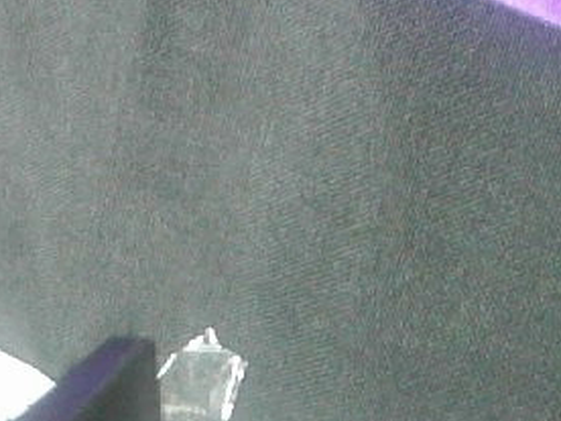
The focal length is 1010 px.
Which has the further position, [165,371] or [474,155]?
[165,371]

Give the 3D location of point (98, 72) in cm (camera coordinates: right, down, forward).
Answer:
(-6.3, -4.8, 36.4)

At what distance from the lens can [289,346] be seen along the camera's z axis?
36.0 centimetres

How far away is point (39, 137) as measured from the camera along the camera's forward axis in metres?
0.38

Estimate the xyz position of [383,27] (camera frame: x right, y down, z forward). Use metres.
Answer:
(0.032, -0.057, 0.312)

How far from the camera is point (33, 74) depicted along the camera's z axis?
1.238ft

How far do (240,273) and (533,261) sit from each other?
10.5cm

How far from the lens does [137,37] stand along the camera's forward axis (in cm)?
35.3

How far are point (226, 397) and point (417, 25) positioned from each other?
0.15m

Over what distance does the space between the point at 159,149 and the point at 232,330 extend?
6.9cm

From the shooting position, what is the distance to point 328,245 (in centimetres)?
34.2

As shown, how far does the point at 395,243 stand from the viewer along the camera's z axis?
0.33 m

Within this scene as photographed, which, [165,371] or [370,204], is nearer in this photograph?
[370,204]

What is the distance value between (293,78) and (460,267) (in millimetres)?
82

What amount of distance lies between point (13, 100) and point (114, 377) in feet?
0.97

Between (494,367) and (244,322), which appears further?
(244,322)

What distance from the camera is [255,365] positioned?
369mm

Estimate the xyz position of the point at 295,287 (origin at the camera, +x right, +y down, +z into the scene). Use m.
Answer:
(0.005, 0.026, 0.352)

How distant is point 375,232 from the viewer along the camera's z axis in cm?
33.3

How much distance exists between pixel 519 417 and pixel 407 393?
3.8 centimetres

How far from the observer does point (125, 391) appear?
0.358 ft
